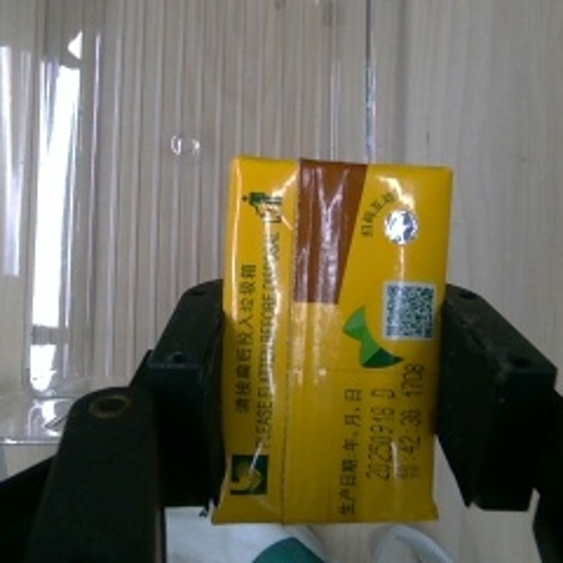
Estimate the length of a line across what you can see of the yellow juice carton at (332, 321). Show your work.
Real span ≈ 5.7 cm
Opposite edges: (323, 522), (340, 163)
Apparent span = √((340 − 323)² + (522 − 163)²) = 359 px
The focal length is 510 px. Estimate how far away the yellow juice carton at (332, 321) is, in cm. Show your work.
Distance = focal length × real span ÷ apparent span = 510 × 5.7 ÷ 359 = 8.1 cm
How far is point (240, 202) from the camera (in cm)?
8.1
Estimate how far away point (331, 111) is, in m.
0.267
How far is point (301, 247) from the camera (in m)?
0.078
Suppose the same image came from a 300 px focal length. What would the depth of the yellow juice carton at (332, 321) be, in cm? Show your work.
Distance = focal length × real span ÷ apparent span = 300 × 5.7 ÷ 359 = 4.8 cm
